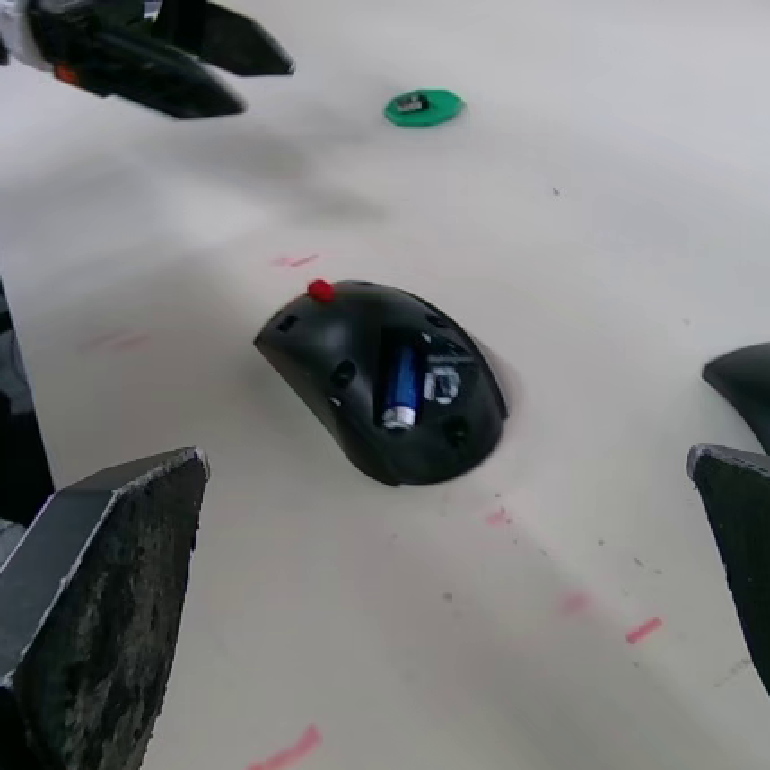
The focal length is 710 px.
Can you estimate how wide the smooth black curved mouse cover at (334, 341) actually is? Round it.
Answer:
~6 cm
